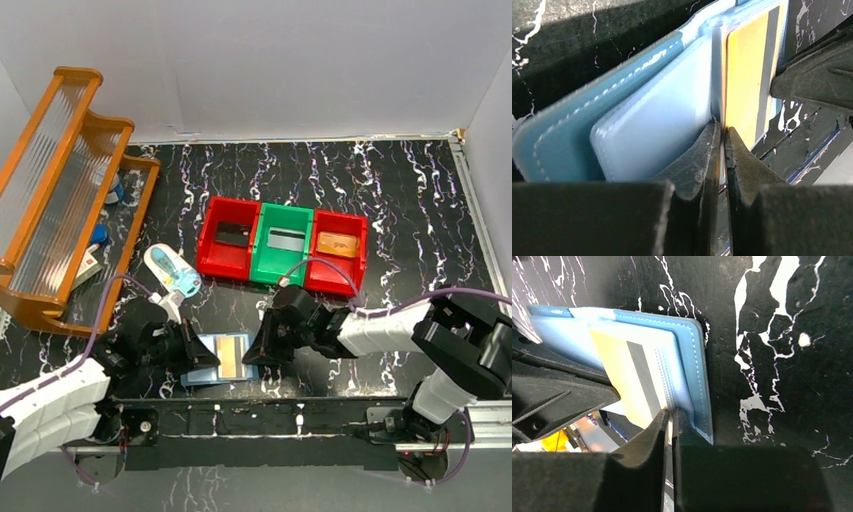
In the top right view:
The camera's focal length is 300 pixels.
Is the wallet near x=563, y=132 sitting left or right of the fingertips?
left
